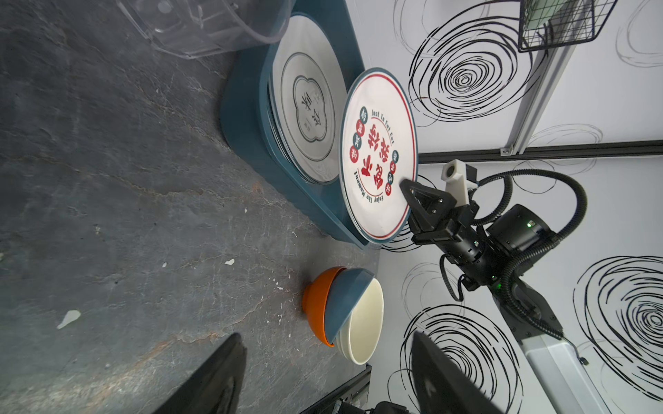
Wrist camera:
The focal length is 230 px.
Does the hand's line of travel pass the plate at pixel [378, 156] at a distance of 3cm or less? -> No
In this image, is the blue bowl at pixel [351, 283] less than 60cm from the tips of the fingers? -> Yes
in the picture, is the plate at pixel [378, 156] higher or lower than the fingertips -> Higher
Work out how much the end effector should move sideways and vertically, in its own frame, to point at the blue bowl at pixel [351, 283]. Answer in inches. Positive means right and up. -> [1.3, -5.7]
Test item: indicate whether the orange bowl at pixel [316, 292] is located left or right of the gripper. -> left
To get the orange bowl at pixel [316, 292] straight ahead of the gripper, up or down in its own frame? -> down
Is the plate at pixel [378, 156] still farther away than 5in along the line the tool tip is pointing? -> Yes
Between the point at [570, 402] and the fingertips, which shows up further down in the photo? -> The point at [570, 402]
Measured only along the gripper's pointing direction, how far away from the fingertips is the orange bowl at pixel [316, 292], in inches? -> 7.7
